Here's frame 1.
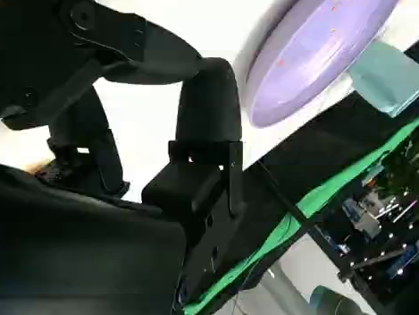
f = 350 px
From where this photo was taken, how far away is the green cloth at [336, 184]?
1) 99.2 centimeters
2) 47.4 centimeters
1
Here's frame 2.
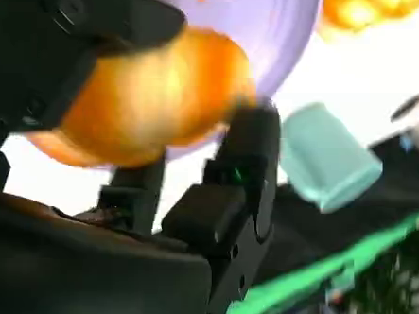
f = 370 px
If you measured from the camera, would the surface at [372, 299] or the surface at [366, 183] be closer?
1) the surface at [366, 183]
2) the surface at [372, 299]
1
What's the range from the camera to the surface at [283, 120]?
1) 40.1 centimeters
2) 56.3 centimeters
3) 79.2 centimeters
1
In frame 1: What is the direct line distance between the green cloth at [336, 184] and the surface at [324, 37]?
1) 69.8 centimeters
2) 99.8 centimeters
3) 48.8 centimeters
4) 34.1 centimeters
1
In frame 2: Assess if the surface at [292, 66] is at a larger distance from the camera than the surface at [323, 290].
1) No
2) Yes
1
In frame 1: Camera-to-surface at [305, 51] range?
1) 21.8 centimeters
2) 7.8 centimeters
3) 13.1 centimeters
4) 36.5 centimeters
4
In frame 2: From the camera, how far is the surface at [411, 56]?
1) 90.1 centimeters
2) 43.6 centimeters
2
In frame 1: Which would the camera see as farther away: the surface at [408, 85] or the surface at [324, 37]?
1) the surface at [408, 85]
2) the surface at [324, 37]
1
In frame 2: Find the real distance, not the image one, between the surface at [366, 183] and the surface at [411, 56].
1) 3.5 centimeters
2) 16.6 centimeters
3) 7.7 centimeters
2
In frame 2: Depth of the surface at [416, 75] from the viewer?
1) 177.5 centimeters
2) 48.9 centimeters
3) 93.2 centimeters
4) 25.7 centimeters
2
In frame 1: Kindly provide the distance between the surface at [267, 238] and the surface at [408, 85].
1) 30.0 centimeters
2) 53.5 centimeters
2
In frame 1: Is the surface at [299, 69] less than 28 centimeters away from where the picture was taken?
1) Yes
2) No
2
